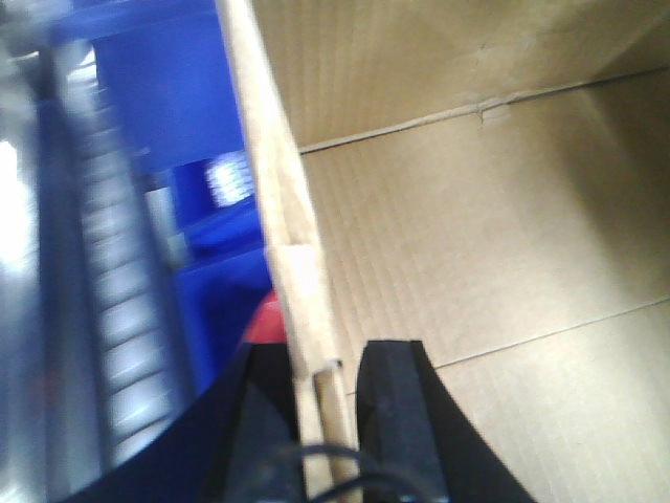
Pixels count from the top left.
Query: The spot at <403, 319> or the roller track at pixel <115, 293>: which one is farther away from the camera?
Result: The roller track at pixel <115, 293>, it's more distant.
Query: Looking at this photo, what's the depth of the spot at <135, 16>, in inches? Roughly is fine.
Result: I'd say 16 inches.
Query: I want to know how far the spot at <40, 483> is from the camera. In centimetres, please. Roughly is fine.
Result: Approximately 32 centimetres.
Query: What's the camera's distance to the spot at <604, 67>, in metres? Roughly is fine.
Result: That's 0.34 metres.
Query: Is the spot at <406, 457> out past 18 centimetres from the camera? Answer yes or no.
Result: No.
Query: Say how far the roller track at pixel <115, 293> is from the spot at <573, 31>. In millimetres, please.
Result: 368 millimetres or so.
